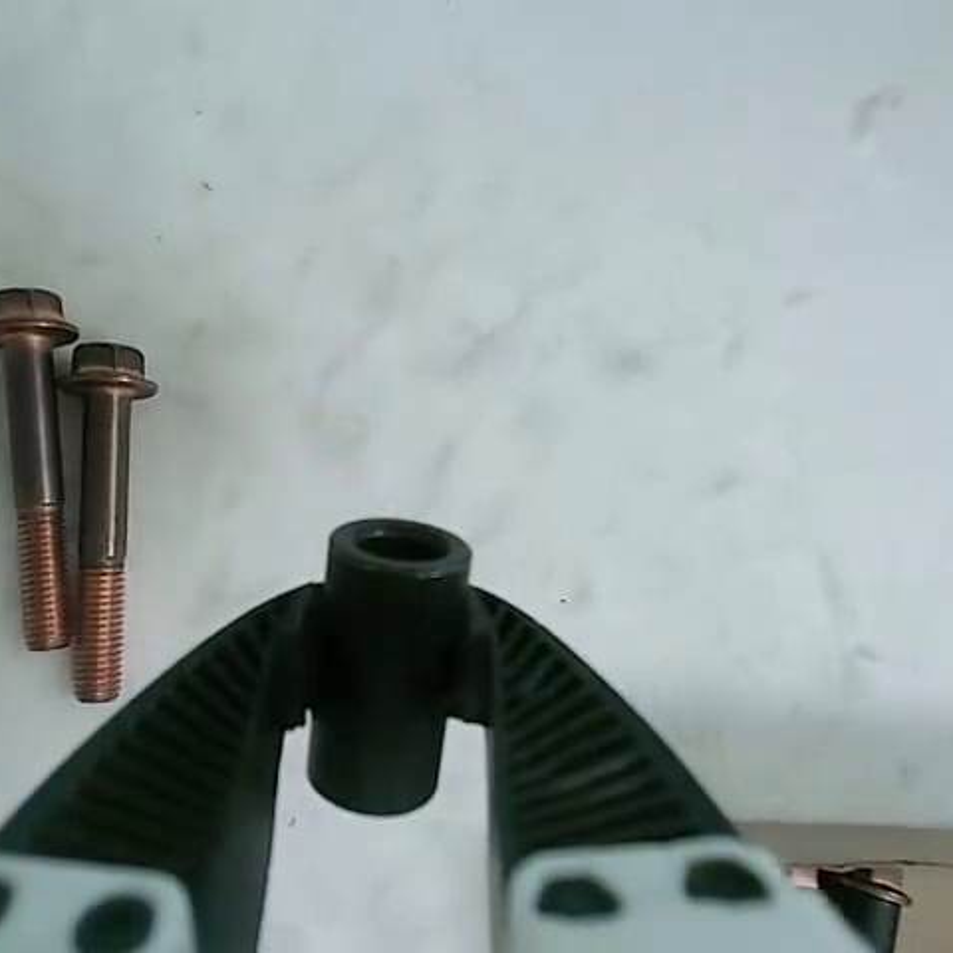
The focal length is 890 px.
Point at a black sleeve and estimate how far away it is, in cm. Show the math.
Pixel: (394, 576)
Edge pixels: (400, 521), (400, 815)
Span in pixels = 815 − 521 = 294 px
Physical span ≈ 4.2 cm
Distance from the camera = focal length × physical span ÷ span in pixels = 890 × 4.2 ÷ 294 = 12.7 cm
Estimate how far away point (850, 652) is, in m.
0.253
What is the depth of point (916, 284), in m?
0.287
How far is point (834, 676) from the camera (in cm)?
25.0
